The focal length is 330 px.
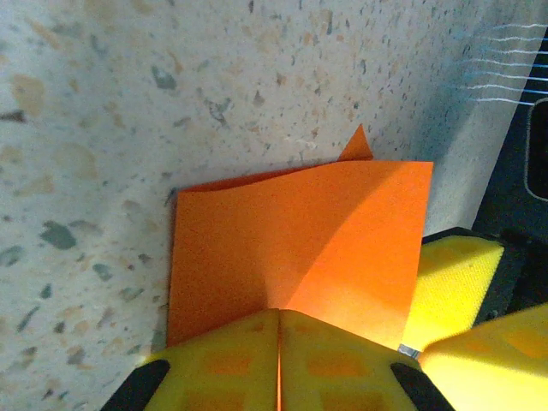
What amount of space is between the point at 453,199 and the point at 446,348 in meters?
0.232

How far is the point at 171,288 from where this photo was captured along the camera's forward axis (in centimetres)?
6.3

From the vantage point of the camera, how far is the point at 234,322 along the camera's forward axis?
8.0 centimetres

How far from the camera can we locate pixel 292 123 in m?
0.077

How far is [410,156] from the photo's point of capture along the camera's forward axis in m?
0.154

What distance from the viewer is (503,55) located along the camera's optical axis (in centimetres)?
25.6

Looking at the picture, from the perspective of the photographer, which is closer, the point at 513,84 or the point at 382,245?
the point at 382,245

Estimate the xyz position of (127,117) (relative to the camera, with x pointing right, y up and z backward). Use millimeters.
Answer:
(-21, 12, -47)

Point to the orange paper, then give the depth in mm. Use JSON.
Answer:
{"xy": [300, 244], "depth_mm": 93}

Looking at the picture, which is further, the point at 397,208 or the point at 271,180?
the point at 397,208

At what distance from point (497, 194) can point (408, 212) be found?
0.521 metres

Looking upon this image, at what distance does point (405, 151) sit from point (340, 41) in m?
0.080

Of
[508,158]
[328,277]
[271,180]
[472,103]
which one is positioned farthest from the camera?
[508,158]

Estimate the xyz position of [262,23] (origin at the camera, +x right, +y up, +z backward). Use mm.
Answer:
(-2, 33, -60)

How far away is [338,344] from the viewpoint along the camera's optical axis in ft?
0.230

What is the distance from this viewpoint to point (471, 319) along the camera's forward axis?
141 millimetres

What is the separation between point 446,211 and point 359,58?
0.236 meters

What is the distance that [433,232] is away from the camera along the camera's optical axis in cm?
26.8
